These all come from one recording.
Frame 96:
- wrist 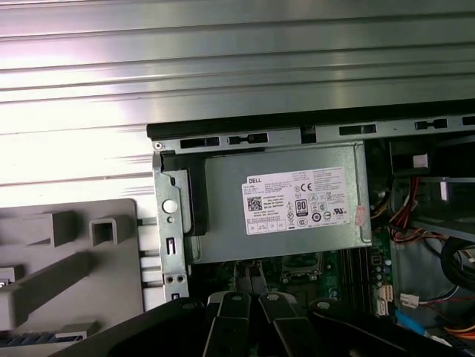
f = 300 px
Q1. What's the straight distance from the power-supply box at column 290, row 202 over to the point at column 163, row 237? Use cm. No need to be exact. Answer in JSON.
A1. {"estimate_cm": 9}

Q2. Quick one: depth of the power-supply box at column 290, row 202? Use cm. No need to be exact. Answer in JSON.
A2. {"estimate_cm": 22}

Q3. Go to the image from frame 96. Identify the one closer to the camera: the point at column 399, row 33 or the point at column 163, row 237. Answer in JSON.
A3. {"estimate": "point at column 163, row 237"}

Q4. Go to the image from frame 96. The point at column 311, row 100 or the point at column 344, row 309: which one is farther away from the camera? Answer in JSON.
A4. {"estimate": "point at column 311, row 100"}

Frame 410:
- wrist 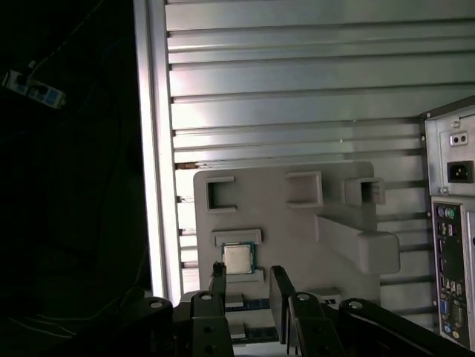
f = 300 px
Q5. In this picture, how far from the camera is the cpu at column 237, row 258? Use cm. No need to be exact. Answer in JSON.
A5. {"estimate_cm": 34}

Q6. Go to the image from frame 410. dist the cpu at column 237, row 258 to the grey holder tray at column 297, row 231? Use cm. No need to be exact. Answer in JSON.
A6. {"estimate_cm": 8}

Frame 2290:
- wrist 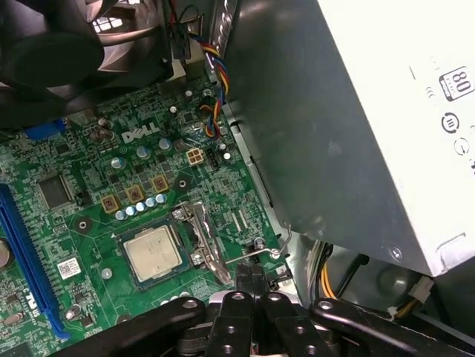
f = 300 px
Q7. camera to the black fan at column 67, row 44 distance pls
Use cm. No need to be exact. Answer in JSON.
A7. {"estimate_cm": 11}

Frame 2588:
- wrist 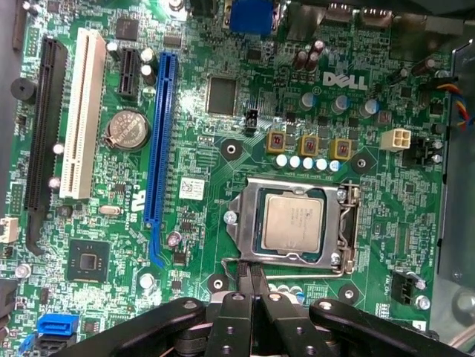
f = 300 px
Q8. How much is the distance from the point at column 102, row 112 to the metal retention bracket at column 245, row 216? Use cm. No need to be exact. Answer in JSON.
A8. {"estimate_cm": 10}

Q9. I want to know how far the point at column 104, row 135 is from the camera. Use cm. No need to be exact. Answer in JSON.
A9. {"estimate_cm": 16}

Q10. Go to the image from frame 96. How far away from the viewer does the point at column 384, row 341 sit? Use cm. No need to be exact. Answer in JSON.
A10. {"estimate_cm": 8}

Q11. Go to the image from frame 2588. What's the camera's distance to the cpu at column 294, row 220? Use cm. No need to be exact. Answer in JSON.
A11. {"estimate_cm": 16}

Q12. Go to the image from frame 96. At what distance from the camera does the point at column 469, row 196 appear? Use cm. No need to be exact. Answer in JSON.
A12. {"estimate_cm": 37}

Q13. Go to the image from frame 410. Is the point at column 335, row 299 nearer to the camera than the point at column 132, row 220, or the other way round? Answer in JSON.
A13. {"estimate": "point at column 335, row 299"}

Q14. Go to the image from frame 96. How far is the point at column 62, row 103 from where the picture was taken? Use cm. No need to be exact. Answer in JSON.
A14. {"estimate_cm": 36}

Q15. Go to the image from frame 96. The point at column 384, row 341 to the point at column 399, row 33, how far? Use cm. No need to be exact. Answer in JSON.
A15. {"estimate_cm": 41}

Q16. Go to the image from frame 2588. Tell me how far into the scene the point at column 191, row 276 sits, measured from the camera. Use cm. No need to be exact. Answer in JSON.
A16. {"estimate_cm": 16}

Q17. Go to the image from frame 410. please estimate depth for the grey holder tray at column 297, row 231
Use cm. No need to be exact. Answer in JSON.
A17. {"estimate_cm": 35}

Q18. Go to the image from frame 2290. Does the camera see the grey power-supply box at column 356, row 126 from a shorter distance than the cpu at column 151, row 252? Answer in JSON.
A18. {"estimate": true}

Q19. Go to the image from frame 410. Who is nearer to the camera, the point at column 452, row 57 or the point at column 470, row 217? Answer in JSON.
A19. {"estimate": "point at column 470, row 217"}

